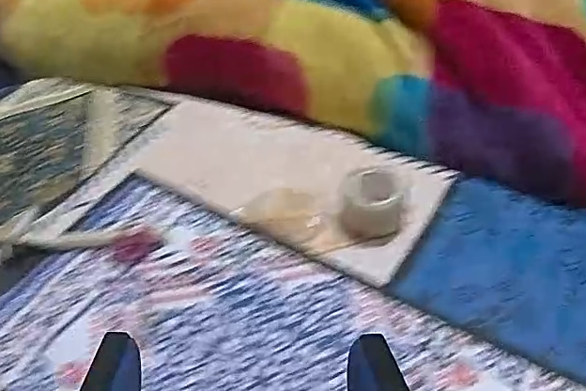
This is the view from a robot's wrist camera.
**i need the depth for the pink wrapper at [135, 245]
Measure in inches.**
14 in

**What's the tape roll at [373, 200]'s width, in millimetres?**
38 mm

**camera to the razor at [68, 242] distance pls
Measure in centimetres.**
36 cm

